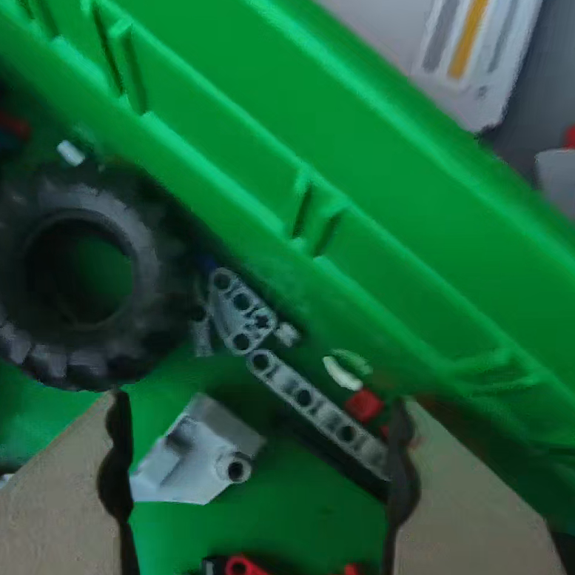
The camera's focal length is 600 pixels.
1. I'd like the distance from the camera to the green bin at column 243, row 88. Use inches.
Depth: 4.3 in.
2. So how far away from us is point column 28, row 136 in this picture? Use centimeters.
The depth is 18.7 cm.
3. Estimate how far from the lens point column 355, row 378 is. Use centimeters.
Roughly 17.5 cm from the viewpoint.
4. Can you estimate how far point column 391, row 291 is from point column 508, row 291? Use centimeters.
approx 3.0 cm
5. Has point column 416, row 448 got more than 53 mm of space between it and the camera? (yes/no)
yes
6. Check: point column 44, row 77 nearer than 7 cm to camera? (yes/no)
no
